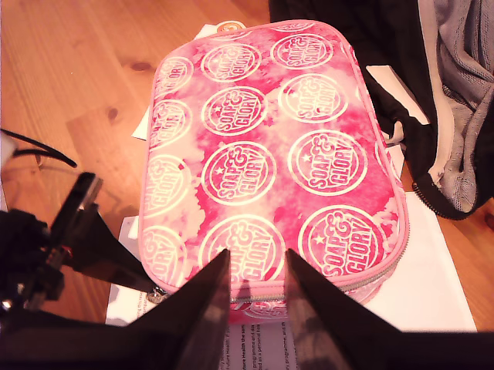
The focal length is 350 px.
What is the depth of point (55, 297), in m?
0.224
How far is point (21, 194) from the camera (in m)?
0.384
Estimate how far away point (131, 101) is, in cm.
44.2
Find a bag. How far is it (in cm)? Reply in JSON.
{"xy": [268, 159], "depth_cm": 26.0}
